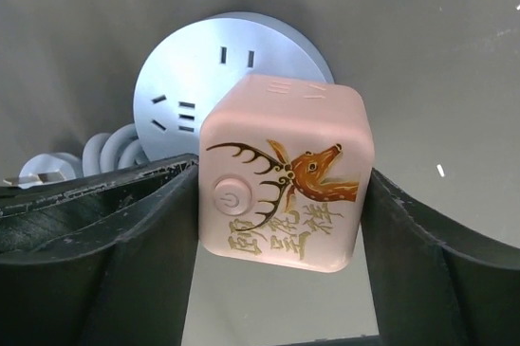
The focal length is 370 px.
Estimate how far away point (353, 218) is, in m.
0.126
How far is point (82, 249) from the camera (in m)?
0.070
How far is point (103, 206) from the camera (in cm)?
16.0
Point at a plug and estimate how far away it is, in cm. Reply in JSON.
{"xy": [46, 168], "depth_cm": 22.3}
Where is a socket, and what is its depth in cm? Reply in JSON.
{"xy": [199, 63], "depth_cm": 17.4}
